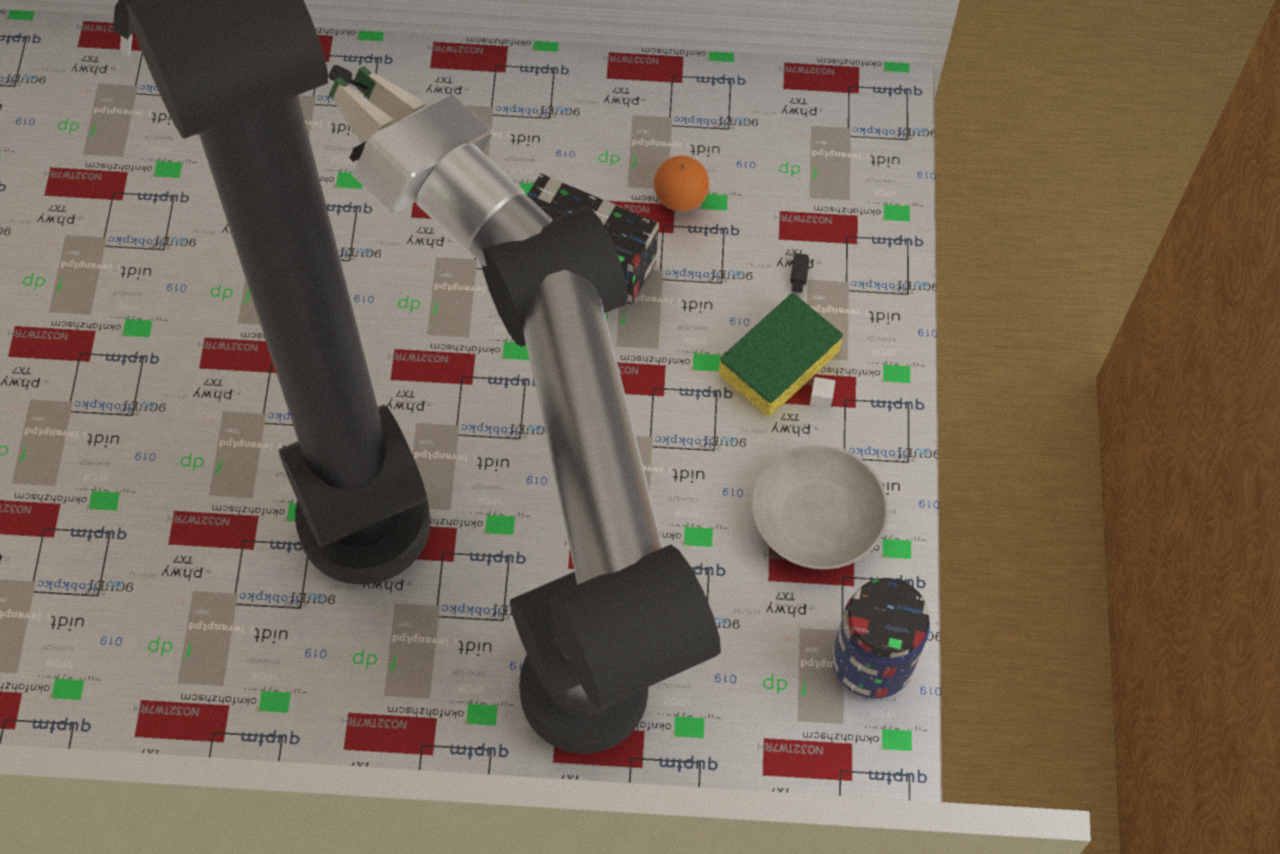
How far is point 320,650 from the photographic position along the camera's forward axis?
6.484 feet

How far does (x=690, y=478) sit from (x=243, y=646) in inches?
18.73

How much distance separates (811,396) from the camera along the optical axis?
210.6cm

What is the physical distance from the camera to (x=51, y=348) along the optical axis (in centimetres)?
211.9

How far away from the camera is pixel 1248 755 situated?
7.015ft

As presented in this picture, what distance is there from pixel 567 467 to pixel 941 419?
1.405 metres

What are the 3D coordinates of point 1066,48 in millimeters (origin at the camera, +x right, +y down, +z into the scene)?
(685, -608, 3256)

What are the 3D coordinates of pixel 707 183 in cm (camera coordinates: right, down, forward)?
(7.3, -26.2, 218.4)

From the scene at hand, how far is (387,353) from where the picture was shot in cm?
212.5

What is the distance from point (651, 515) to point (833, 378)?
1.841ft

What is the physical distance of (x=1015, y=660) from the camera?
2786 mm

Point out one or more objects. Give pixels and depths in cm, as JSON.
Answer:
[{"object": "sponge", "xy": [780, 354], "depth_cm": 209.4}, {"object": "bowl", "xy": [820, 506], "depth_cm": 205.3}]

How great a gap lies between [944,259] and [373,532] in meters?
1.367

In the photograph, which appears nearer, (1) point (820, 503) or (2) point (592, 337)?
(2) point (592, 337)

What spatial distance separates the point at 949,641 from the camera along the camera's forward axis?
9.173 feet

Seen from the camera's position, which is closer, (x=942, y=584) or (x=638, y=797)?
(x=638, y=797)

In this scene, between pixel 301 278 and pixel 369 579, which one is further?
pixel 369 579

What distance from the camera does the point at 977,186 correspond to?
313.3 cm
